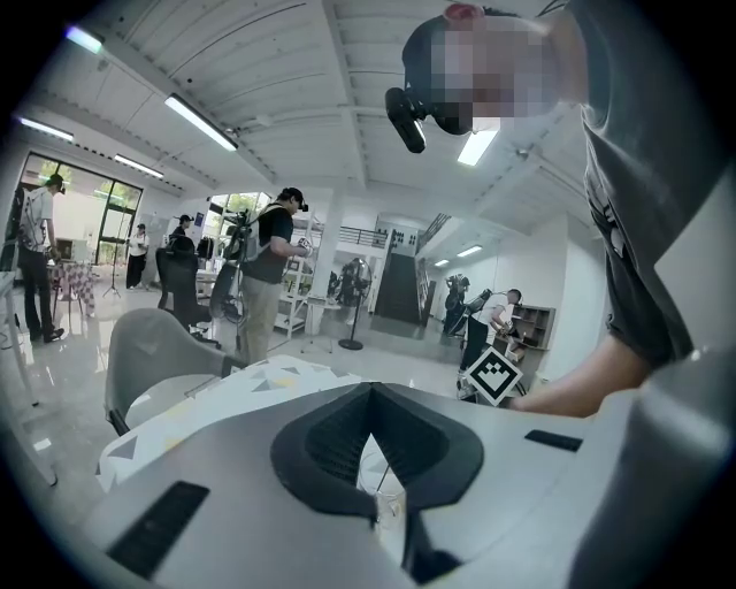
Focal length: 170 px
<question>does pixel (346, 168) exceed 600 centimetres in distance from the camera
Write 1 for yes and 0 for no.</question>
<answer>0</answer>
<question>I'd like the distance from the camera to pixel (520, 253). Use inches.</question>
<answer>About 106.9 inches.</answer>
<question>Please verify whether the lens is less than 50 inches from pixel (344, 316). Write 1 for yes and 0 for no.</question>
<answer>0</answer>
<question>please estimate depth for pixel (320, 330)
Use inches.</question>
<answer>Roughly 123.5 inches.</answer>
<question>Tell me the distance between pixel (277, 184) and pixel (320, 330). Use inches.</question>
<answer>I get 117.9 inches.</answer>
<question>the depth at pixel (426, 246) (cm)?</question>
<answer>The depth is 367.4 centimetres.</answer>
